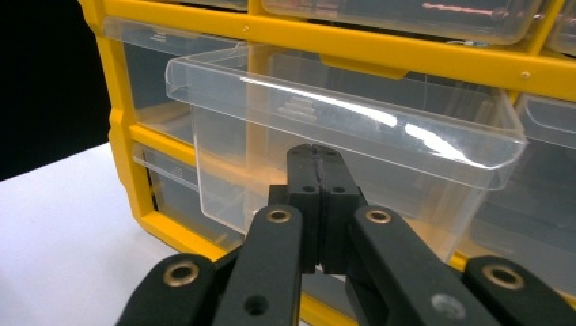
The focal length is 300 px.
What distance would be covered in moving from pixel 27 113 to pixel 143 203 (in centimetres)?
61.0

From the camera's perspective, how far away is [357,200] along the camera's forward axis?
0.083 meters

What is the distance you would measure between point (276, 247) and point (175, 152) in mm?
183

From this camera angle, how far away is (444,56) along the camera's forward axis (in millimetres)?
114

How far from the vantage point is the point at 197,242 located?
26.4 cm

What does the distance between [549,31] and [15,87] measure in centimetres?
87.2

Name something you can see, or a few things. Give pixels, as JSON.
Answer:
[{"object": "clear drawer", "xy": [382, 144]}]

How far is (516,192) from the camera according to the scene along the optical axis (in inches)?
4.97

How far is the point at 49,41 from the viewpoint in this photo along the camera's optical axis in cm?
65.3

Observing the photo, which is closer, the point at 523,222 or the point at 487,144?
the point at 487,144

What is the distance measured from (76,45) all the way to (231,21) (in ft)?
2.443

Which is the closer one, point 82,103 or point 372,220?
point 372,220

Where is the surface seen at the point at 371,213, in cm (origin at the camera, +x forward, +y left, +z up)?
(7.6, -2.2, -1.3)

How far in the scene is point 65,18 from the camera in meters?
0.661

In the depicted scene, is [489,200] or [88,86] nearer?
[489,200]

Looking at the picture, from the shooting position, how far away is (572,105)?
0.328ft

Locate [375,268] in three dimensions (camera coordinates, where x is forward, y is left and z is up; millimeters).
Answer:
(62, -18, -22)

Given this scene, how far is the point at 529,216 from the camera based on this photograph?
0.128 meters
